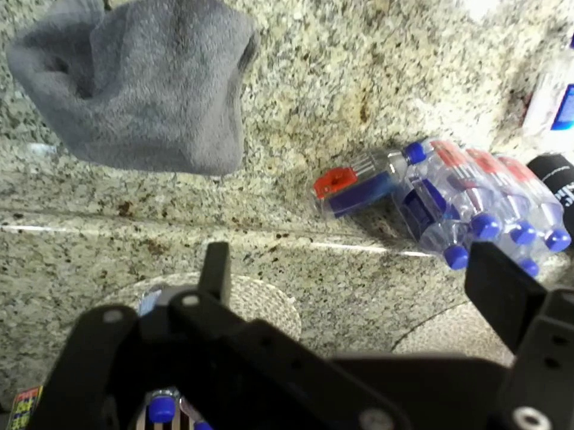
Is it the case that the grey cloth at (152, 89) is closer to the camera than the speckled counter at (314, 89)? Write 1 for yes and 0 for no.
1

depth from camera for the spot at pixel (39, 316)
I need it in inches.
The spot at pixel (39, 316) sits about 24.4in away.

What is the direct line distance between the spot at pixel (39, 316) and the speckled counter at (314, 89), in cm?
Around 50.7cm.

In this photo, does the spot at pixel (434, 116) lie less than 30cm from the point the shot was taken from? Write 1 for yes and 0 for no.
0

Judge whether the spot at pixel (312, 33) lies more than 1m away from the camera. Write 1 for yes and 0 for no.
0

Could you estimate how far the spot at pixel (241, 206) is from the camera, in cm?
Roughly 66.8cm from the viewpoint.

